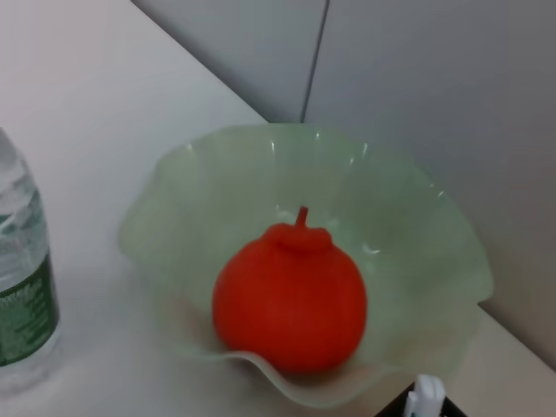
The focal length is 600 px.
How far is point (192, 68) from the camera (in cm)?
55.9
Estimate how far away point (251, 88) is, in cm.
54.2
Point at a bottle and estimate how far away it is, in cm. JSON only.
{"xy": [30, 315], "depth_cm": 27.7}
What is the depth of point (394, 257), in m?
0.42
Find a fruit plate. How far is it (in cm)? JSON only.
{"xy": [236, 181], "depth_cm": 41.1}
